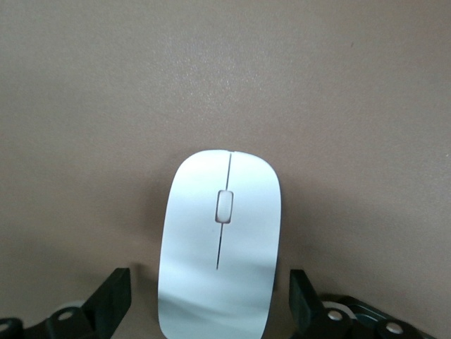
EE-frame vertical error the mouse seen at x=220, y=250 = Up: 0.026 m.
the mouse seen at x=220, y=250 left-right offset = Right: 0.007 m.
